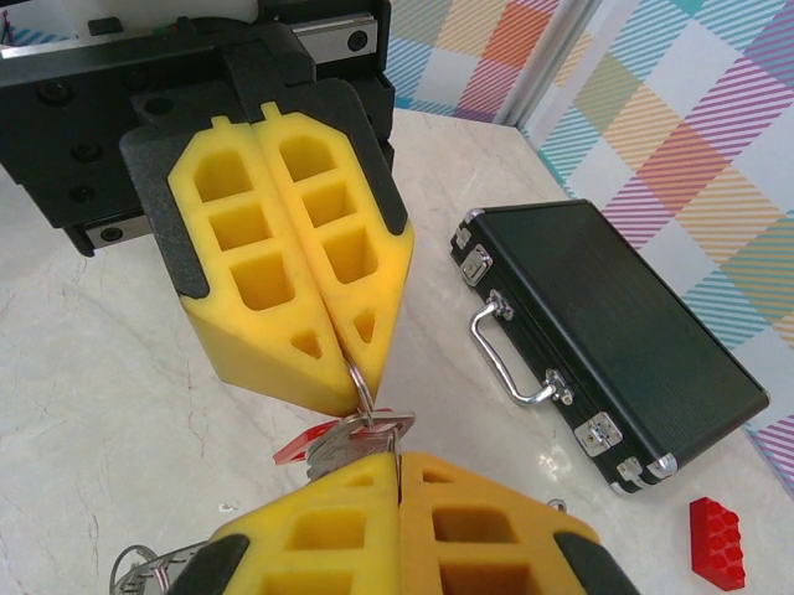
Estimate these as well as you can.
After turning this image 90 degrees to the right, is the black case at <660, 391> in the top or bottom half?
bottom
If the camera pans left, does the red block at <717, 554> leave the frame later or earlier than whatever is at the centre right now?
earlier
